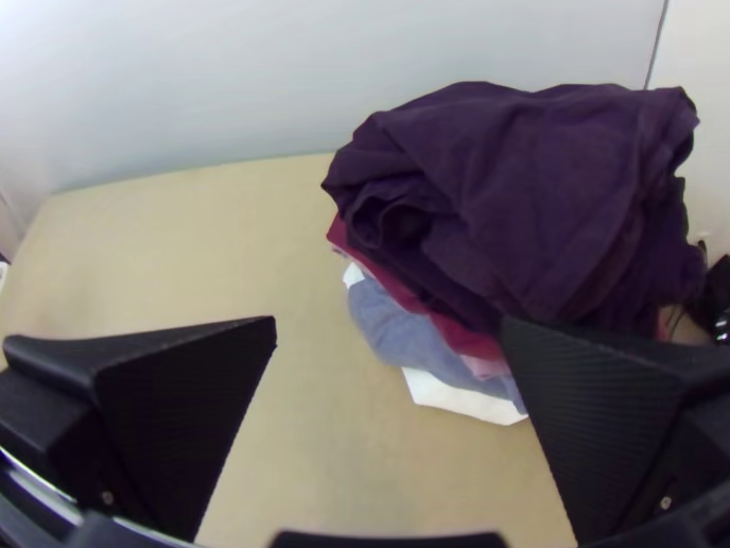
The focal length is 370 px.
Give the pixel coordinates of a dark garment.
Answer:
(529,203)

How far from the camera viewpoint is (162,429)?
0.058 m

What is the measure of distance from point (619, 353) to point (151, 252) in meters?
0.637

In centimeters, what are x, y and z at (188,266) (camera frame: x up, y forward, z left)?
(0.6, 51.0, 26.9)

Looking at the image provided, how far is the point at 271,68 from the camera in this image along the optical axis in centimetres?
50.6

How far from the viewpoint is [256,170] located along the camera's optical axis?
604 mm

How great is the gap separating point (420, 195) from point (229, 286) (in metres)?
0.350

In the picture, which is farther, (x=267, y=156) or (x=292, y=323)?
(x=267, y=156)

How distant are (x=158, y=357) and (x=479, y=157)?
0.552 ft

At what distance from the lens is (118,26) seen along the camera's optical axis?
0.405m

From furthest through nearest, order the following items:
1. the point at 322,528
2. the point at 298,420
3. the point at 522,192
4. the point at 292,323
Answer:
the point at 292,323 → the point at 298,420 → the point at 322,528 → the point at 522,192

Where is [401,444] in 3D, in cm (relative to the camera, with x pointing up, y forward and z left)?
(-17.6, 34.4, -3.4)

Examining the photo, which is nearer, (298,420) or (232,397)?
(232,397)

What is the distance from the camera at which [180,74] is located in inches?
19.90

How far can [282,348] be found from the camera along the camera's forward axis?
420 mm

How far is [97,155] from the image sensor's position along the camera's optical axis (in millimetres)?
647

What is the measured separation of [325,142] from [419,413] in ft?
1.609

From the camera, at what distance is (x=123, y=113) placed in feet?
1.842
